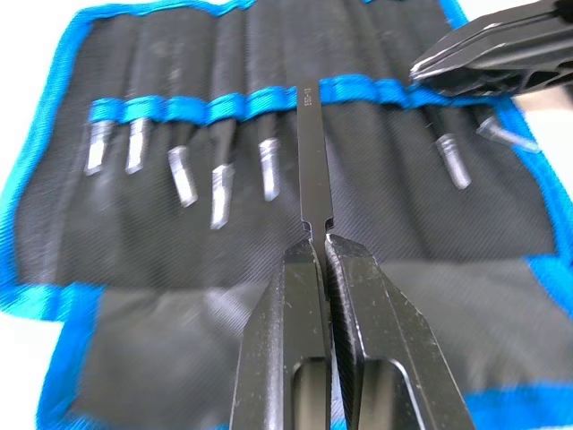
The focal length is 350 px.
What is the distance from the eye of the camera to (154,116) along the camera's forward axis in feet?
0.525

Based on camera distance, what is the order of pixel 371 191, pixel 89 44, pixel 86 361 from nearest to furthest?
pixel 86 361, pixel 371 191, pixel 89 44

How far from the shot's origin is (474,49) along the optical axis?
14.6 centimetres

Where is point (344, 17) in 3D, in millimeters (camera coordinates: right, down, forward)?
(31, -108, 192)

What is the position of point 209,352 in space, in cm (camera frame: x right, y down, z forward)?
(-2.6, 4.6, 11.7)

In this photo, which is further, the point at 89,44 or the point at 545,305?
the point at 89,44

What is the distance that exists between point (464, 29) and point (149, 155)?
14.6 cm

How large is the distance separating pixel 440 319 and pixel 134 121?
0.151m

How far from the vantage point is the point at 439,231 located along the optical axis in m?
0.137

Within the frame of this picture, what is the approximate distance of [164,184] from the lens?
0.478 feet

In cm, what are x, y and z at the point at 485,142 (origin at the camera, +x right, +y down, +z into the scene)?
(8.8, -3.2, 15.6)

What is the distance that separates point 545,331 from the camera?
120 mm

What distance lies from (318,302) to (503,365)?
0.287 feet

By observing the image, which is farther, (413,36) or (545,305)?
(413,36)

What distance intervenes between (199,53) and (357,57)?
0.263 feet

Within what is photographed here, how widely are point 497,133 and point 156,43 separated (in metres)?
0.173

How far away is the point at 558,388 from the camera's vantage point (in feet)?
0.366

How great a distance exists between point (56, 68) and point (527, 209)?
0.227 meters

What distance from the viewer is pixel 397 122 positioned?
0.526 feet

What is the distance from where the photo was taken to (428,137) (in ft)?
0.517

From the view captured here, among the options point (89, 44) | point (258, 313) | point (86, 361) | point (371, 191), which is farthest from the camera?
point (89, 44)

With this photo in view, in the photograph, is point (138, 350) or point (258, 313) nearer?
point (258, 313)

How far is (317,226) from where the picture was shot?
3.95 inches
